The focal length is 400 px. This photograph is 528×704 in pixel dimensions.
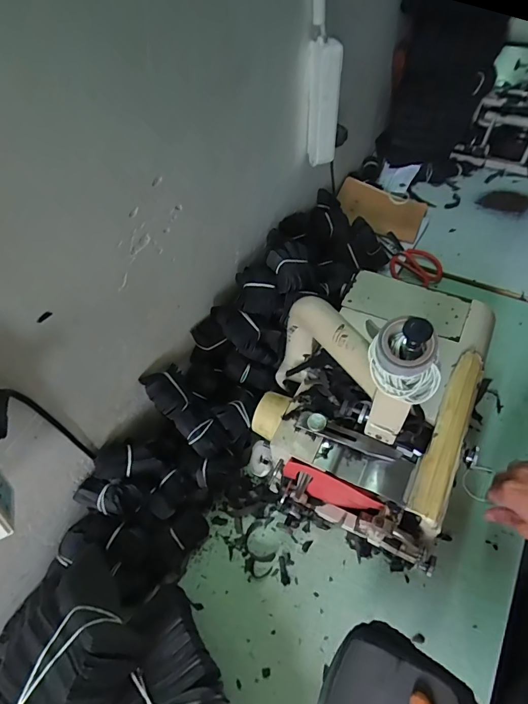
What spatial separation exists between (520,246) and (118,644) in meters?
0.911

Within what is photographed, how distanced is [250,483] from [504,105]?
878 millimetres

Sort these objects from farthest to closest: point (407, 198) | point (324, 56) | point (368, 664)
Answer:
point (407, 198)
point (324, 56)
point (368, 664)

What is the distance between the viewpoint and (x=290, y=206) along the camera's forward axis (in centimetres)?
76.0

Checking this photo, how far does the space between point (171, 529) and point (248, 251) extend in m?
0.446

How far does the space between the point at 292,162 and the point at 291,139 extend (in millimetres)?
40

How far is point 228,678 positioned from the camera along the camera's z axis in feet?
1.588

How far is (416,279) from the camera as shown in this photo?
0.792m

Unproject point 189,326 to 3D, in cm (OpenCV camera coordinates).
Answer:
(-11.5, -3.9, 61.8)

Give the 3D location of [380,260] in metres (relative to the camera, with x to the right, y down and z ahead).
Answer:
(0.233, -0.184, 0.806)

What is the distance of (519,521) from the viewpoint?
454 millimetres

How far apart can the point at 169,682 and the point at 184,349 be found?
0.410m

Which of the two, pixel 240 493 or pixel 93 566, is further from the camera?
pixel 240 493

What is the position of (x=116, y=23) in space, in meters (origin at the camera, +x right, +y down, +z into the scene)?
(-0.172, -0.381, 0.466)

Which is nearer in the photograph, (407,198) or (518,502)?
(518,502)

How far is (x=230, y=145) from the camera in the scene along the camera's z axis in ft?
1.745

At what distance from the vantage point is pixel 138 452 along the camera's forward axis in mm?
553

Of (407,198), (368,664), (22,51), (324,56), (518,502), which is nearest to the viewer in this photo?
(368,664)

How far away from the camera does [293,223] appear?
2.491 ft

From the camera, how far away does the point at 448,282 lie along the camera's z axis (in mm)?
776

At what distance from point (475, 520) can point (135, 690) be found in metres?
0.464

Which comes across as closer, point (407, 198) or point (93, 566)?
point (93, 566)

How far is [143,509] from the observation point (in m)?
0.549
